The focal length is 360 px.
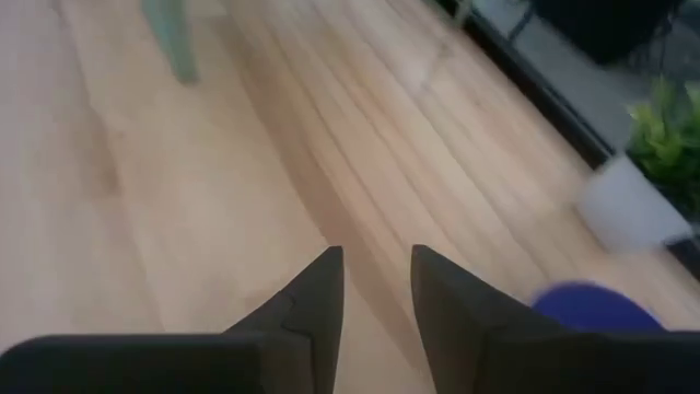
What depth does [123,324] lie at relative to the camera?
204 mm

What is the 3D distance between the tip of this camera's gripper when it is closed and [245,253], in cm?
15.5

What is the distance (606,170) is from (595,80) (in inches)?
88.74

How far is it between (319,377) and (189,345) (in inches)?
1.35

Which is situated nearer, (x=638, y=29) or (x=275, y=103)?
(x=275, y=103)

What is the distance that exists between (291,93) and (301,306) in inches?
11.34

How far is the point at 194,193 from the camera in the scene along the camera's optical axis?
0.256 m

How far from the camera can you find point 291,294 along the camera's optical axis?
2.80 inches

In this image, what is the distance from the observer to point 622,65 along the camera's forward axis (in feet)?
7.421

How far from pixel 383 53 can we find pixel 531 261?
9.99 inches

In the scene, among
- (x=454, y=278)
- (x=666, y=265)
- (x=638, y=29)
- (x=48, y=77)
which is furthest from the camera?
(x=638, y=29)

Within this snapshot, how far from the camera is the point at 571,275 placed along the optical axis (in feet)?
0.940

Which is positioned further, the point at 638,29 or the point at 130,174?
the point at 638,29

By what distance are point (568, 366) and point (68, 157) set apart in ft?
1.019

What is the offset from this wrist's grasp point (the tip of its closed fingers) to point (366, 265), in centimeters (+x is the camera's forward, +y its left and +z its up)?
(14.6, -0.3, -2.8)

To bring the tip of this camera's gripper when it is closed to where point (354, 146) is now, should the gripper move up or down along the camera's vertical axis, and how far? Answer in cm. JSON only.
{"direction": "up", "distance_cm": 6.5}

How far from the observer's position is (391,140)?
321mm

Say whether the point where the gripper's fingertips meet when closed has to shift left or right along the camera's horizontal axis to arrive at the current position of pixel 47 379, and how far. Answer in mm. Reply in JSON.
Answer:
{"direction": "left", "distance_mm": 41}

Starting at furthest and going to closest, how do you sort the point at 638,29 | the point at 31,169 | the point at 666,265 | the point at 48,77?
1. the point at 638,29
2. the point at 666,265
3. the point at 48,77
4. the point at 31,169

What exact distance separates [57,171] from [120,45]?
0.137 m

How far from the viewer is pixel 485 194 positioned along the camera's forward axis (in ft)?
1.024

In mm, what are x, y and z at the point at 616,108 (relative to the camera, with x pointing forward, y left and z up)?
(1930, -1470, 499)

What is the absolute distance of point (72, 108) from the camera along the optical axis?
10.65 inches

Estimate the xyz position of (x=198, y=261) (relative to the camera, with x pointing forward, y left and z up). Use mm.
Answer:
(232, 98, -40)

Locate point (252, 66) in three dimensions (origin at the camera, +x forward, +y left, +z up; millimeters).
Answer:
(334, 91, 126)

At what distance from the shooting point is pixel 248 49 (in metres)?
0.344

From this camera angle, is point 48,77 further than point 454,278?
Yes
